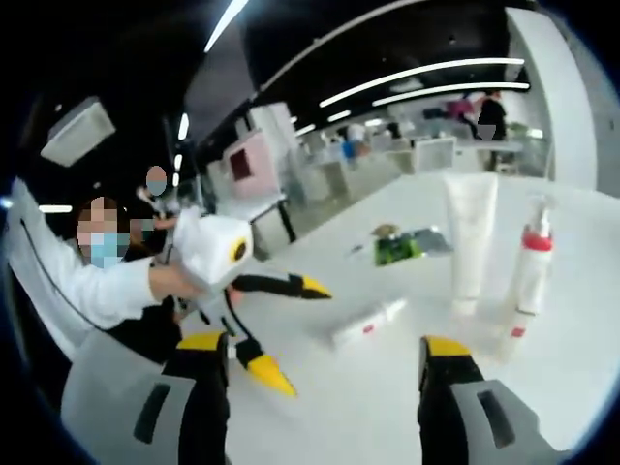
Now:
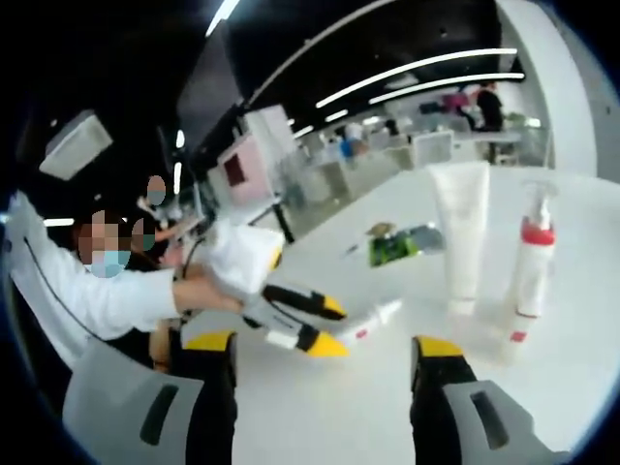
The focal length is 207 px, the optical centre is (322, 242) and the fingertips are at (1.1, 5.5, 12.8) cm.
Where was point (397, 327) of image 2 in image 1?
[402, 324]
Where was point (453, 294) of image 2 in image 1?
[458, 294]
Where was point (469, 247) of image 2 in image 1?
[476, 252]
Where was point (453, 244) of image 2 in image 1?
[461, 248]
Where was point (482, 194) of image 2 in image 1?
[490, 202]
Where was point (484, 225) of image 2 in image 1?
[490, 231]
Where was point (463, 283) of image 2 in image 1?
[469, 285]
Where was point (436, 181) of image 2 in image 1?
[449, 189]
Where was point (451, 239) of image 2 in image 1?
[459, 244]
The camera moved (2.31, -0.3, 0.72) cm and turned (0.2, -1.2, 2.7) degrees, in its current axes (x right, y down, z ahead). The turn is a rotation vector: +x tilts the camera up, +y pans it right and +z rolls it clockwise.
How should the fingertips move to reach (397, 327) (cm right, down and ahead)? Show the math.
In image 1: (402, 324)
Lens distortion: too large to triangulate
Depth by eye ≈ 24.3 cm
Right of the camera ≈ 9.8 cm
Down from the camera ≈ 11.1 cm
Offset = (right, down, depth) - fingertips = (9.8, 11.1, 24.3) - (1.1, 5.5, 12.8) = (8.7, 5.6, 11.5) cm
Is that point where the fingertips would close? no
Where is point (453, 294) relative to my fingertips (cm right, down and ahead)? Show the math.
In image 1: (458, 294)
Lens distortion: too large to triangulate
Depth by eye ≈ 20.5 cm
Right of the camera ≈ 15.7 cm
Down from the camera ≈ 6.1 cm
Offset = (right, down, depth) - fingertips = (15.7, 6.1, 20.5) - (1.1, 5.5, 12.8) = (14.6, 0.6, 7.7) cm
Is that point where the fingertips would close? no
